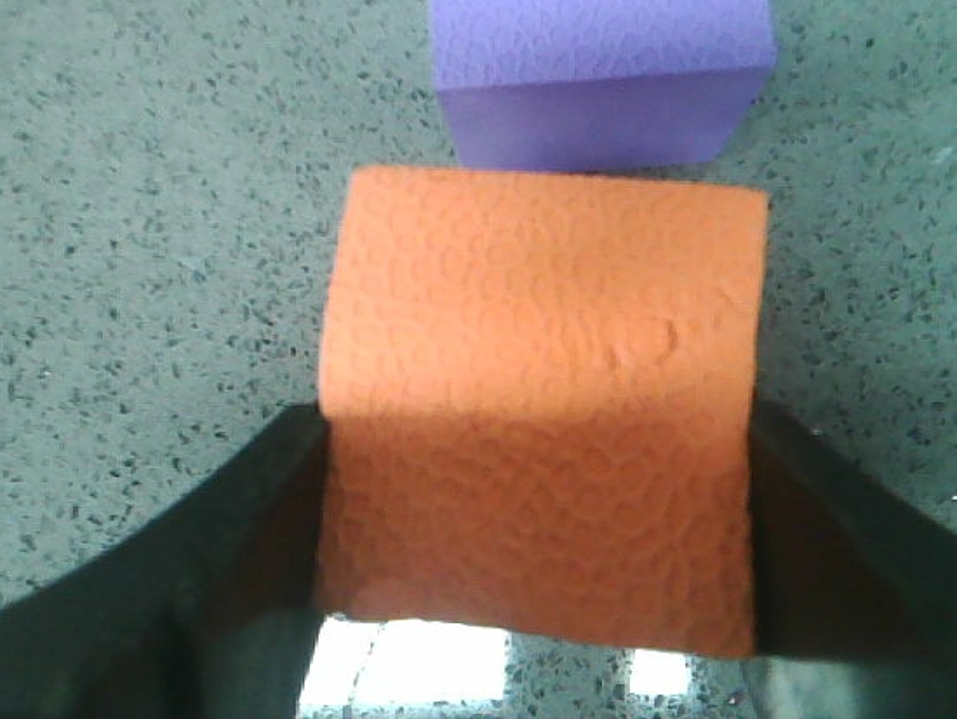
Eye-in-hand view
**I'm curious how wide the orange cube seen at (545, 408) is.**
5.4 centimeters.

**Which sits further from the lens, the orange cube seen at (545, 408) or the purple cube seen at (588, 14)?**
The purple cube.

